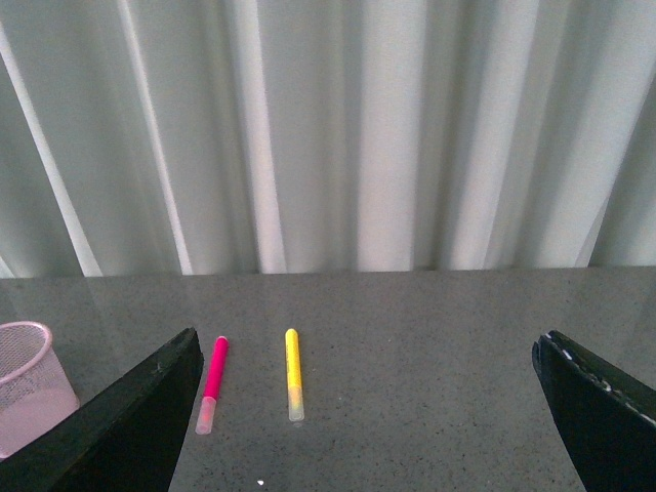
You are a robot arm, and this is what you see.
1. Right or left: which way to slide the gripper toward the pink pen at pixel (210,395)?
left
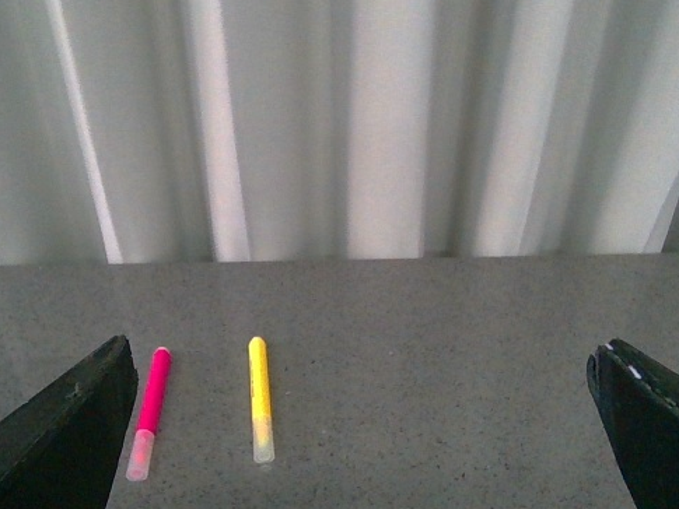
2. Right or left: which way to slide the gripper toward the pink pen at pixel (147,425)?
left
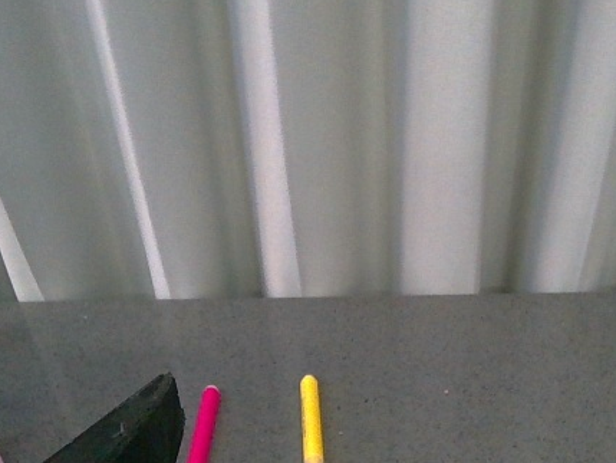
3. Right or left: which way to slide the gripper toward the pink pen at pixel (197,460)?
left
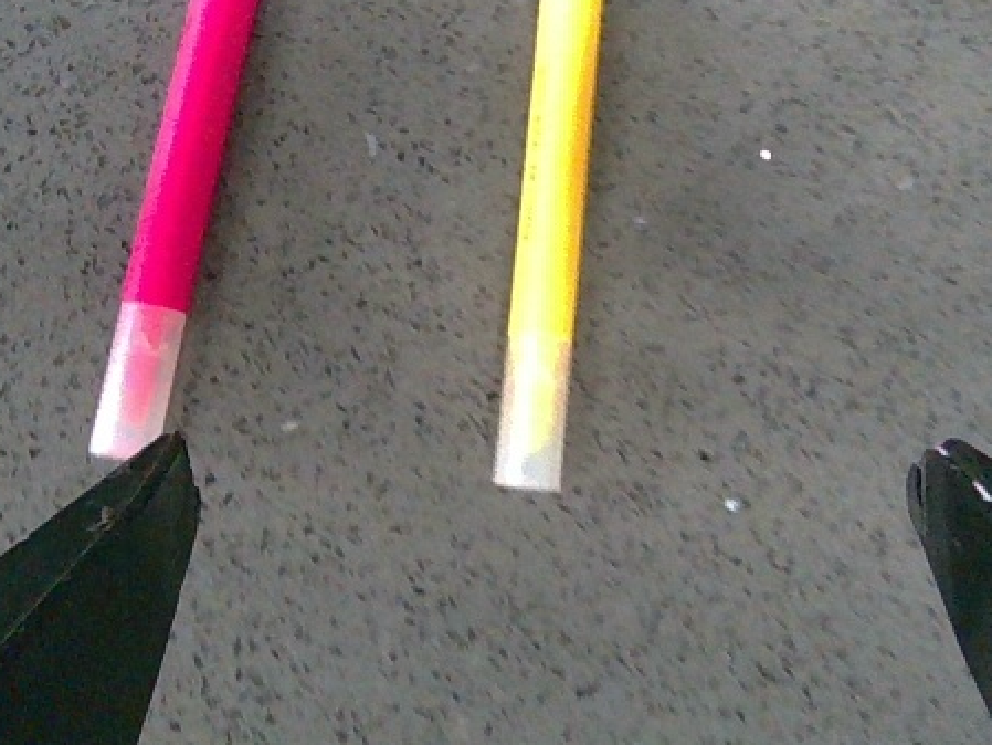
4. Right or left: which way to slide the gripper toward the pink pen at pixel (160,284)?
left
